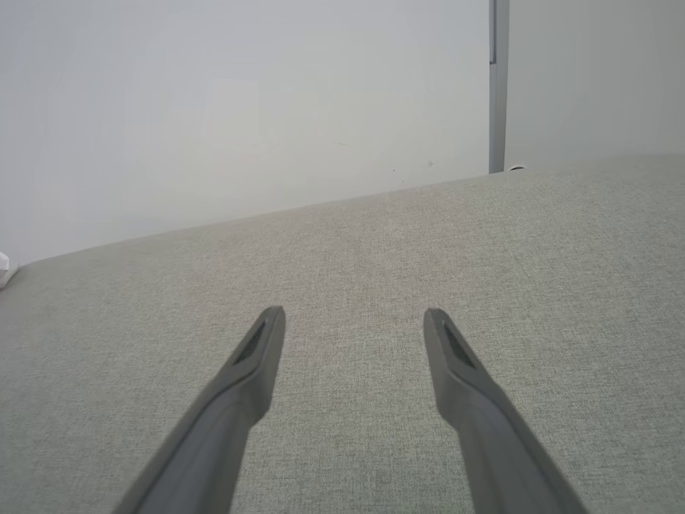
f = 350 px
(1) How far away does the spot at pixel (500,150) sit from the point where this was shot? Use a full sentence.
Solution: The distance from the camera to the spot at pixel (500,150) is 61.7cm.
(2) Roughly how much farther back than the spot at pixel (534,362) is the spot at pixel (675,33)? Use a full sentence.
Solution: The extra depth of the spot at pixel (675,33) over the spot at pixel (534,362) is 29.5cm.
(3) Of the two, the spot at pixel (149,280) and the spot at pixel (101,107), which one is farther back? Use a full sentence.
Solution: Comparing the spot at pixel (149,280) with the spot at pixel (101,107), the object at greater depth is the spot at pixel (101,107).
